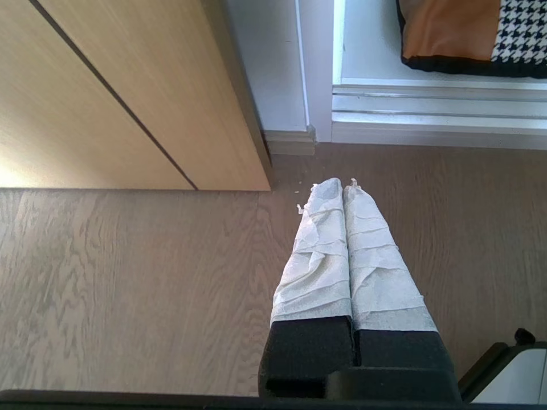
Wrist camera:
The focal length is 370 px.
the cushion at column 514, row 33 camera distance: 64 cm
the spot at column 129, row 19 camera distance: 37 cm
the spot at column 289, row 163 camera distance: 82 cm
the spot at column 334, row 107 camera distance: 77 cm
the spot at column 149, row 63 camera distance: 43 cm
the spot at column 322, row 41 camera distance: 54 cm
